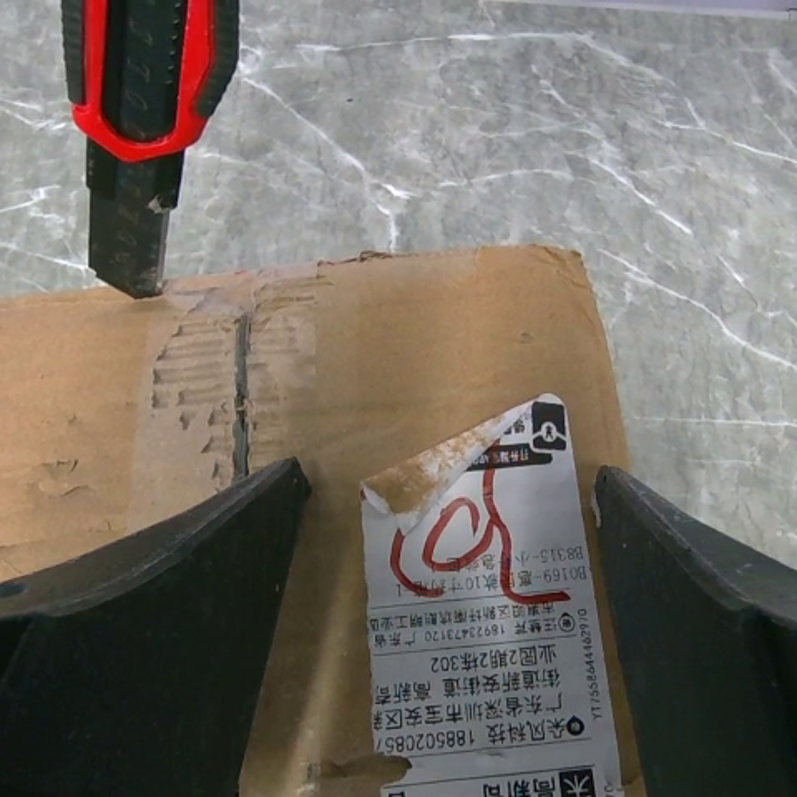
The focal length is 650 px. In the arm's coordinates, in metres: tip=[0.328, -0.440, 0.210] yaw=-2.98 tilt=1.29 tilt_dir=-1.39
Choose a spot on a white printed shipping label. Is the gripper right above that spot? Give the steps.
White printed shipping label: at (482, 621)
Going straight down, the gripper lands at: (445, 480)
Error right in the image ≈ 0.008 m
Error up in the image ≈ -0.031 m
Image right, in the arm's axes = (cos(yaw), sin(yaw)) = (cos(-2.98), sin(-2.98)) = (-0.987, -0.161)
Image up, in the arm's axes = (-sin(yaw), cos(yaw)) = (0.161, -0.987)
Move = error right · image right + error up · image up = 0.008 · (-0.987, -0.161) + (-0.031) · (0.161, -0.987) = (-0.013, 0.029) m
Goal = tip + move = (0.328, -0.440) + (-0.013, 0.029) = (0.315, -0.411) m
Length of the move = √((-0.013)² + 0.029²) = 0.032 m
Lined up (within 0.02 m)? 0.032 ≥ 0.02, so no
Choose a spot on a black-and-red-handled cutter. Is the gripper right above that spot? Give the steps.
Black-and-red-handled cutter: at (150, 65)
Going straight down, the gripper lands at: (445, 480)
Error right in the image ≈ -0.059 m
Error up in the image ≈ 0.077 m
Image right, in the arm's axes = (cos(yaw), sin(yaw)) = (cos(-2.98), sin(-2.98)) = (-0.987, -0.161)
Image up, in the arm's axes = (-sin(yaw), cos(yaw)) = (0.161, -0.987)
Move = error right · image right + error up · image up = -0.059 · (-0.987, -0.161) + 0.077 · (0.161, -0.987) = (0.071, -0.067) m
Goal = tip + move = (0.328, -0.440) + (0.071, -0.067) = (0.399, -0.507) m
Length of the move = √(0.071² + (-0.067)²) = 0.098 m
Lined up (within 0.02 m)? 0.098 ≥ 0.02, so no
